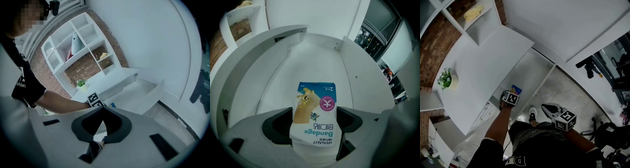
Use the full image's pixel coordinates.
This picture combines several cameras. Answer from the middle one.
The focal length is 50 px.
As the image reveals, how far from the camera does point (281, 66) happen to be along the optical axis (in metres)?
0.163

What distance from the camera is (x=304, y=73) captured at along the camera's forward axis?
15.5 cm

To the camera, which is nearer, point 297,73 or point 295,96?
point 295,96

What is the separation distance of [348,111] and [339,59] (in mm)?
253

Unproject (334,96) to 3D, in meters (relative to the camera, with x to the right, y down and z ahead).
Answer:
(0.039, 0.028, 0.096)

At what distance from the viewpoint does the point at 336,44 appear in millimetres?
259

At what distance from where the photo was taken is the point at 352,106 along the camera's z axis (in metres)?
0.116

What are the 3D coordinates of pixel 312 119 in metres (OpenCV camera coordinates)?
(-0.005, 0.069, 0.084)

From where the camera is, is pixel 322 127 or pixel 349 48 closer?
pixel 322 127

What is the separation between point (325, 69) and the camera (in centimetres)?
17.6

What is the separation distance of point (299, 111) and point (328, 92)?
71 millimetres

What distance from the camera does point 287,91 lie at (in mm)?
120

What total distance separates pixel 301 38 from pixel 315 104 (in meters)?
0.385

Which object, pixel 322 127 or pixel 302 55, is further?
pixel 302 55

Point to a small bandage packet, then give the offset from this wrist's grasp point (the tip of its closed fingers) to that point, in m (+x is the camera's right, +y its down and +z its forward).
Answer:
(315, 113), offset (-0.007, 0.004, -0.023)

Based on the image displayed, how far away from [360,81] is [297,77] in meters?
0.184

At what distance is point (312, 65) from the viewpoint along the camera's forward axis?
0.178m

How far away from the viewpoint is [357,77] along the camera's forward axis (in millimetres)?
125
